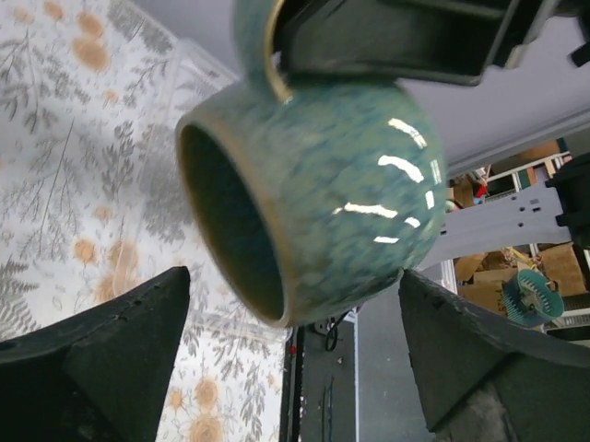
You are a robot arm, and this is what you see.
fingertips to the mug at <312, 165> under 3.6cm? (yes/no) No
